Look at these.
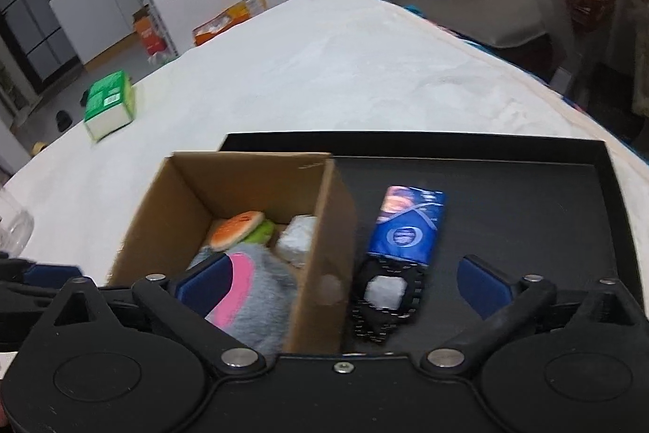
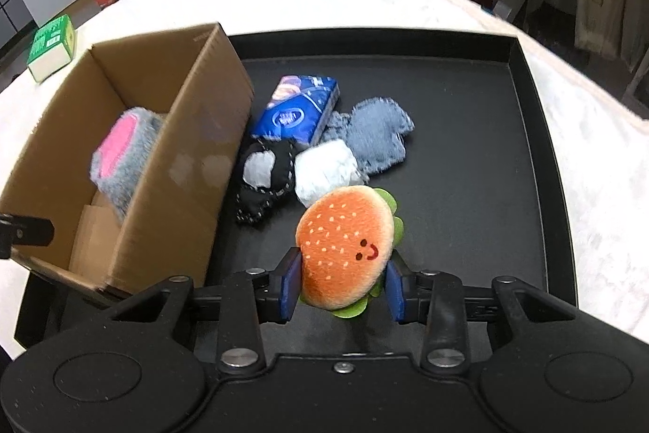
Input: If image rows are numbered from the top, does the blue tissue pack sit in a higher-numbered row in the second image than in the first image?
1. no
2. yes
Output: 1.
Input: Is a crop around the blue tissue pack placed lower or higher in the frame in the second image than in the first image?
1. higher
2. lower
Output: 1.
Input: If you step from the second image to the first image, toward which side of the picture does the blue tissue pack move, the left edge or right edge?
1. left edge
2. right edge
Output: 2.
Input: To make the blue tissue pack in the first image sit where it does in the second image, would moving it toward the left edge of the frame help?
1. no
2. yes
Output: 2.
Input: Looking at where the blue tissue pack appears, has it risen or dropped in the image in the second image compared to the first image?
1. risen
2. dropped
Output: 1.
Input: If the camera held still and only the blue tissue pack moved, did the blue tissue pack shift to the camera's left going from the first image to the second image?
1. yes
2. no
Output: 1.
